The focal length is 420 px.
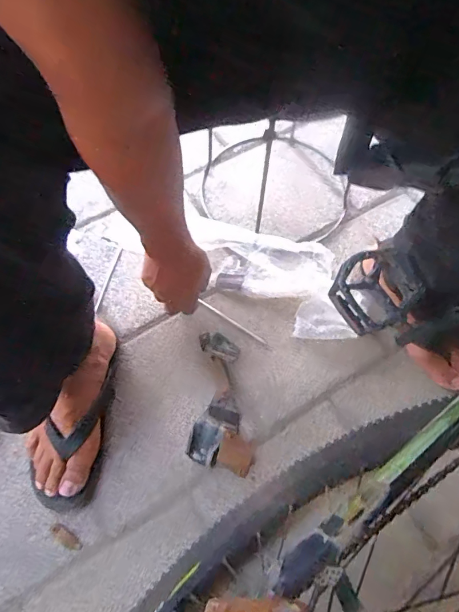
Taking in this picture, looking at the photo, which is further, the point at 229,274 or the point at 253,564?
the point at 229,274

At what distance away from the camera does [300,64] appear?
0.43m

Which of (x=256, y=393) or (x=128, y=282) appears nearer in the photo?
(x=256, y=393)

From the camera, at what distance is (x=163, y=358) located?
0.66 metres

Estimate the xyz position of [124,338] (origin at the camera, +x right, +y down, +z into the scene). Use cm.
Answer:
(-16.7, 5.2, 66.9)

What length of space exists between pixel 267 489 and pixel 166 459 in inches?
5.85

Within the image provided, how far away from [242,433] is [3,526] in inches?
13.97

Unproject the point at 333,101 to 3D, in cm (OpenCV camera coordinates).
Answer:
(10.7, -21.1, 43.3)

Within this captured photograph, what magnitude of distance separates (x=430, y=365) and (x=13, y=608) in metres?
0.67

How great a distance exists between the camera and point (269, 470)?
0.60 m

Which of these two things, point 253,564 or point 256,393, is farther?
point 256,393

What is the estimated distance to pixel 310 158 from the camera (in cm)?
83.7

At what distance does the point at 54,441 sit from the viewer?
548 millimetres

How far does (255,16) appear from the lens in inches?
16.03

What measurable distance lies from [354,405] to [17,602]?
52.8 cm

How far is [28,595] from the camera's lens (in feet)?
1.80

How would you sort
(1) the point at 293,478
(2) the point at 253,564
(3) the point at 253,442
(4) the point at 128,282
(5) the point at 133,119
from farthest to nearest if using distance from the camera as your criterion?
(4) the point at 128,282 → (3) the point at 253,442 → (1) the point at 293,478 → (2) the point at 253,564 → (5) the point at 133,119

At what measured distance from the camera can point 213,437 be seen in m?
0.60

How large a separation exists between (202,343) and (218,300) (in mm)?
81

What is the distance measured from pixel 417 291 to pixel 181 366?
1.150 ft

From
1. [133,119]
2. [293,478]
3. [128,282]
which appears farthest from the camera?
[128,282]

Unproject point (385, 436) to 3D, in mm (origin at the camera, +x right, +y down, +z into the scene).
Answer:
(178, 149, 479)

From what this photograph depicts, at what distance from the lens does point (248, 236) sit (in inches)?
27.98
